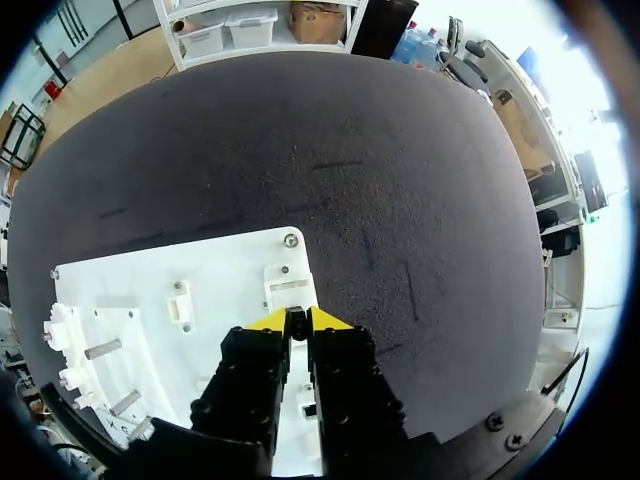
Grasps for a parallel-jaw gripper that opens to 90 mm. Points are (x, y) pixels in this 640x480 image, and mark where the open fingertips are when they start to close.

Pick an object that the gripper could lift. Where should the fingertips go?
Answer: [[163, 307], [200, 311]]

